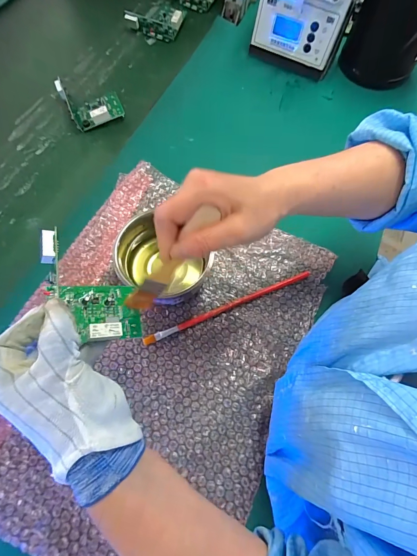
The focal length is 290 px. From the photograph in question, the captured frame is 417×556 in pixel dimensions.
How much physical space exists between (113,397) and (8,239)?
33.5cm

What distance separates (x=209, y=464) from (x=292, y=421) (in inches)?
5.92

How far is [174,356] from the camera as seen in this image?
0.387m

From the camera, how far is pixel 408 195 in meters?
0.268

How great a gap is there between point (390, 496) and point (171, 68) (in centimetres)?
71.2

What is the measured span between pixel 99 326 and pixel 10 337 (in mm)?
67

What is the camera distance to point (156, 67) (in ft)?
1.908

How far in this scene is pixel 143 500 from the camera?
0.656ft

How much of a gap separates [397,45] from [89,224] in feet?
1.993

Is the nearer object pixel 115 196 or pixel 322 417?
pixel 322 417

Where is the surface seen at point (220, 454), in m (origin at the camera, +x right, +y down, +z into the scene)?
(0.014, 0.209, 0.348)

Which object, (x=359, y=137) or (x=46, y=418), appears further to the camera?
(x=359, y=137)

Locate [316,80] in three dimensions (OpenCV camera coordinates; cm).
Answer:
(21.2, -38.8, 57.9)

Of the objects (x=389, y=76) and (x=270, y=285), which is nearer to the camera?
(x=270, y=285)

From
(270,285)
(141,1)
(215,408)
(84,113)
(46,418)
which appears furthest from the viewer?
(141,1)

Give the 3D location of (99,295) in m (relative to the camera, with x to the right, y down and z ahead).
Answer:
(-0.108, 0.017, 0.292)

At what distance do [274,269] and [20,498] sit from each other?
0.414 m

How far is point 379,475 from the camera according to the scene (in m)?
0.164

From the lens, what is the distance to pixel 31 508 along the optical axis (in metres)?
0.323

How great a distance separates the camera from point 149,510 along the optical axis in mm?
199

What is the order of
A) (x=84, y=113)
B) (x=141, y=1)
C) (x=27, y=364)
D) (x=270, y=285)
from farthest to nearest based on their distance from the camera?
(x=141, y=1)
(x=84, y=113)
(x=270, y=285)
(x=27, y=364)

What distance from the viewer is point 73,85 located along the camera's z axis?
21.55 inches

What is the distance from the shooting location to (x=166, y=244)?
0.757 feet
